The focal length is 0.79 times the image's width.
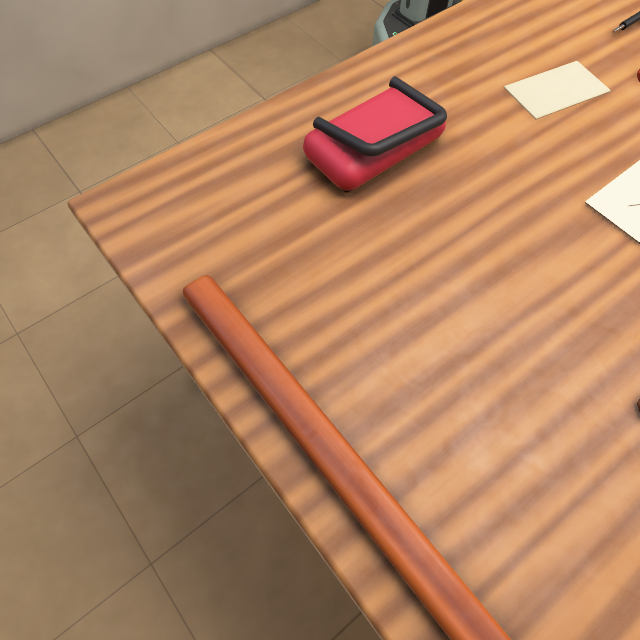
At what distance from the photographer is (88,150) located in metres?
1.901

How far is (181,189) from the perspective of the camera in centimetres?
84.7

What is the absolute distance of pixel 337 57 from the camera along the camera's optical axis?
2.180m

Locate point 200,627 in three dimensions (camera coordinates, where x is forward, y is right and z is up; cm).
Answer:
(118.5, -27.7, -71.4)

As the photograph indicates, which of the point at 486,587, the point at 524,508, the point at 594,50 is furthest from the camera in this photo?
the point at 594,50

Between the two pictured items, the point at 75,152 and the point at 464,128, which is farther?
the point at 75,152

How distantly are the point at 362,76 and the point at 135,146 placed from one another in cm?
121.9

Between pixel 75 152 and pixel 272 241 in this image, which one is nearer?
pixel 272 241

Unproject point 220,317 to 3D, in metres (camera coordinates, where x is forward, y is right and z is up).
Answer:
(0.704, -0.137, 0.003)

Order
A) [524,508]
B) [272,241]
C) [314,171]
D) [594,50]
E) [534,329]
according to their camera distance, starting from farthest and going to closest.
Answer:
1. [594,50]
2. [314,171]
3. [272,241]
4. [534,329]
5. [524,508]

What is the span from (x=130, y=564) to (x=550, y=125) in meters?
1.336

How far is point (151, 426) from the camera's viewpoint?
1408 millimetres

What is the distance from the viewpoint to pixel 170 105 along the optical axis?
2023mm

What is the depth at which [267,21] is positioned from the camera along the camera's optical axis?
2281mm

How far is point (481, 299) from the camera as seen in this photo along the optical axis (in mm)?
754

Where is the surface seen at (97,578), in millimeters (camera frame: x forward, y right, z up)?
(1230, -536, -623)

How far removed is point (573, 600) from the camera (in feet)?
1.868

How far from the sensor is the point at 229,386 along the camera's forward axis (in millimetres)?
684

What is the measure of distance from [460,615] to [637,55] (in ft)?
3.603

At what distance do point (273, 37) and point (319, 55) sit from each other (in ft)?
0.771

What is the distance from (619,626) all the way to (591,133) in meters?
0.783

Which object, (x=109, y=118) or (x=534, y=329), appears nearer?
(x=534, y=329)

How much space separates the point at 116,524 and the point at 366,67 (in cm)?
121.3
